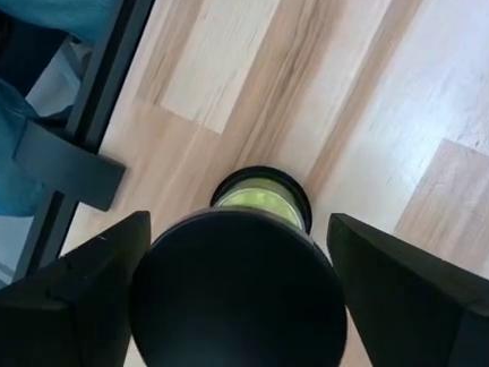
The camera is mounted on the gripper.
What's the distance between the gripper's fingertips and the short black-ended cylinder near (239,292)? about 3.7 centimeters
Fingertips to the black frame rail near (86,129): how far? about 10.9 centimeters
